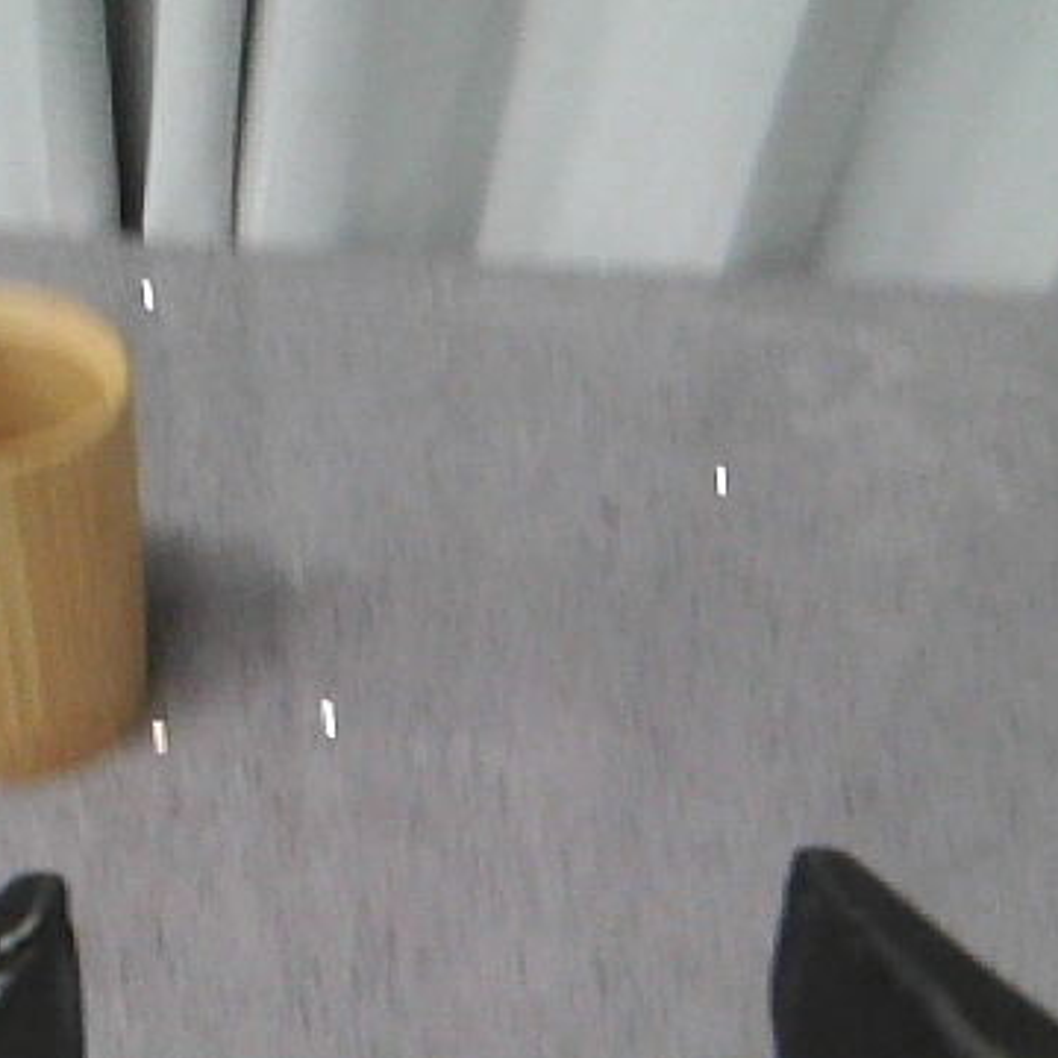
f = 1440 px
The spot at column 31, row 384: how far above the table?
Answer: approx. 10.9 centimeters
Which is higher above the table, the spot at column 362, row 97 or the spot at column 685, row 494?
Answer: the spot at column 362, row 97
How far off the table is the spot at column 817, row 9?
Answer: approx. 12.4 centimeters
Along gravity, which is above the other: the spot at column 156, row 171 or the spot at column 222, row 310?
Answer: the spot at column 156, row 171
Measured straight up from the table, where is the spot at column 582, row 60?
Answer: approx. 8.6 centimeters
